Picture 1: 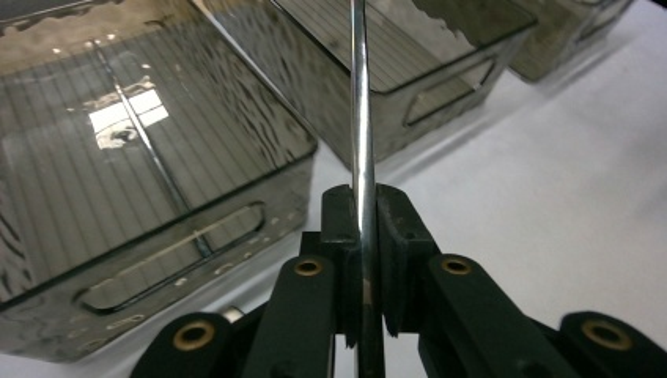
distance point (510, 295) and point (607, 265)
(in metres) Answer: Roughly 0.077 metres
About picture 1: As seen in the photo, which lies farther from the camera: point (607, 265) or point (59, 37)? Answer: Point (59, 37)
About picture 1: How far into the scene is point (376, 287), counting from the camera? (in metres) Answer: Roughly 0.089 metres
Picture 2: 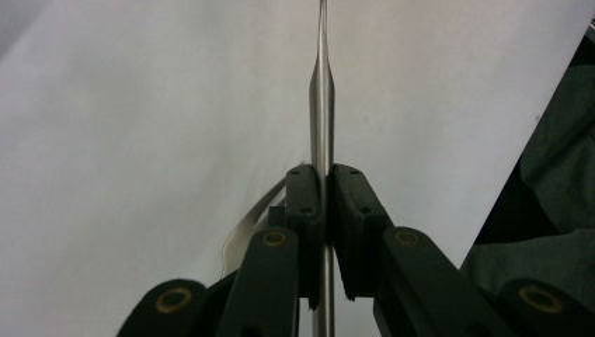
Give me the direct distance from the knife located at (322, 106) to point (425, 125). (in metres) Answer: Roughly 0.097 metres
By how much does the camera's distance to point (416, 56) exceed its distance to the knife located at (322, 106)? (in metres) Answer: Roughly 0.075 metres
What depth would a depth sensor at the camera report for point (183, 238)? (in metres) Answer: Roughly 0.138 metres
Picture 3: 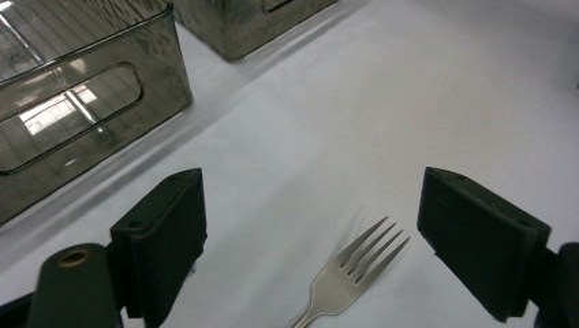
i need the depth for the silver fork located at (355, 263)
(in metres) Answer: Roughly 0.174 metres
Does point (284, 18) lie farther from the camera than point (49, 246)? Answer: Yep
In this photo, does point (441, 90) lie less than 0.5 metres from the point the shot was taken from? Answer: Yep
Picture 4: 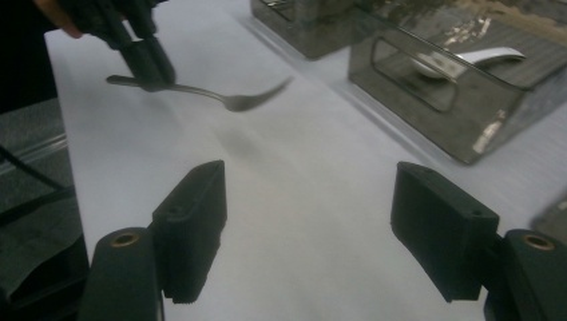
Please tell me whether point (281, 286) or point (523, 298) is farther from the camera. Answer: Point (281, 286)
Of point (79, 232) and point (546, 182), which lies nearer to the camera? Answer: Point (546, 182)
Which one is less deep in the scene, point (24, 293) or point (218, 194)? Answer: Point (218, 194)
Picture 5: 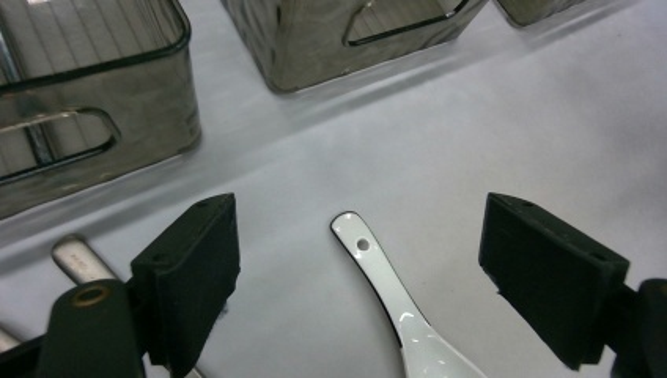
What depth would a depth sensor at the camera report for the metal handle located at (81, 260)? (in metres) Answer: Roughly 0.145 metres
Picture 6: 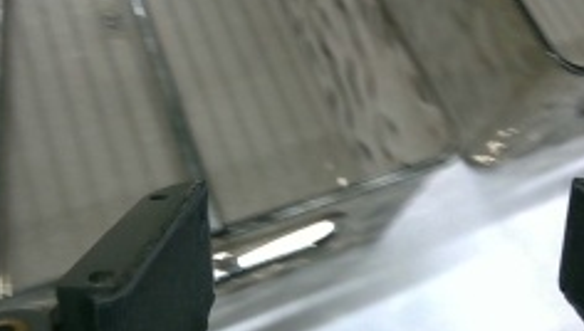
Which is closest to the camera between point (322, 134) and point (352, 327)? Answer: Point (352, 327)
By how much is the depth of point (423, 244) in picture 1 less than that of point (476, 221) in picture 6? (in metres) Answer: 0.138 metres
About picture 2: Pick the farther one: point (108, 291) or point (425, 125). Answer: Point (425, 125)
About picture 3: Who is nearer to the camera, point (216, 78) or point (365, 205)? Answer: Point (365, 205)
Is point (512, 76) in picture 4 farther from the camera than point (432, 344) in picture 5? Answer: Yep
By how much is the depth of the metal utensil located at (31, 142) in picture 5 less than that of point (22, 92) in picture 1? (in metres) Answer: 0.106 metres
